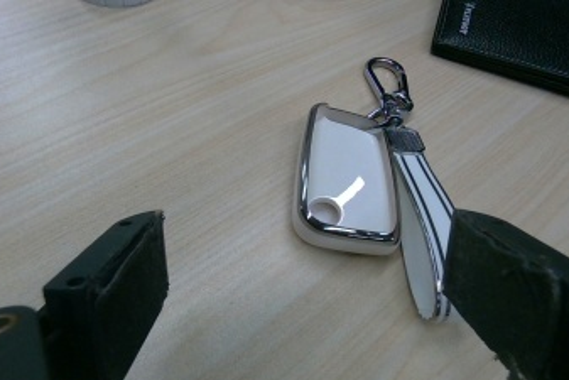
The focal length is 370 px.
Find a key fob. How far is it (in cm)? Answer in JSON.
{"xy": [345, 217], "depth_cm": 14.0}
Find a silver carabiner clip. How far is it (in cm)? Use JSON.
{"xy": [394, 100], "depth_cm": 18.5}
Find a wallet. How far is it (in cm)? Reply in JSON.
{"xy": [536, 41], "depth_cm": 21.3}
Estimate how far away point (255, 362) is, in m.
0.12
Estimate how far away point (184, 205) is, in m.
0.15
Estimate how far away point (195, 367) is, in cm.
11.5
